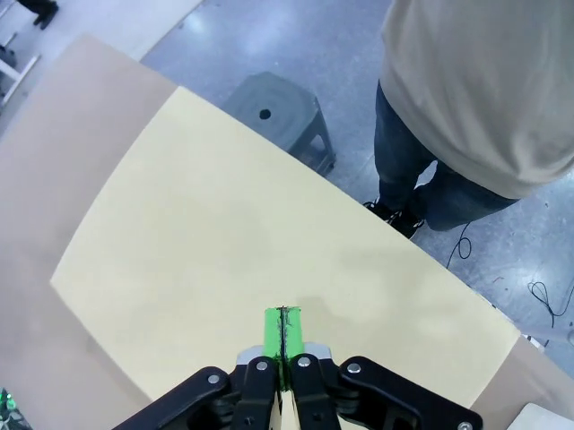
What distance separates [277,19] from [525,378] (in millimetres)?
1643

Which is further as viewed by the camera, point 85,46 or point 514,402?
point 85,46

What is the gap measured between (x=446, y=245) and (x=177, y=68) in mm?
1469

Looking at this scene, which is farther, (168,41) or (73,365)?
(168,41)

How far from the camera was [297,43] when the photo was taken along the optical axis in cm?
132.2

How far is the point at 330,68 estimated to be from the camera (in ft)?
4.129

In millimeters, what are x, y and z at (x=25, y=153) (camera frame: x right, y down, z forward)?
(-593, -165, 578)

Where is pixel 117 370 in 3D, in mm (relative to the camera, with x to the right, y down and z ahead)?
(-238, 210, 399)

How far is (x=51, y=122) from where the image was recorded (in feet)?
1.804

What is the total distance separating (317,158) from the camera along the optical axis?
1.132m

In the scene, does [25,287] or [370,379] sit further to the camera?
[25,287]

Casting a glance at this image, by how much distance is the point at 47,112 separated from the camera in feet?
1.858

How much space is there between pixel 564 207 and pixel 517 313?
1.493ft

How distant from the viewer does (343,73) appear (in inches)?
48.77

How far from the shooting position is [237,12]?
1.456 metres

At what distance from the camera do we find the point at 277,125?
0.947m

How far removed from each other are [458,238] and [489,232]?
0.121m

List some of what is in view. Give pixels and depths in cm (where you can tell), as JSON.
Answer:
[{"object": "person", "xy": [475, 90]}, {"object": "grey stool", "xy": [282, 116], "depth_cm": 94.7}]
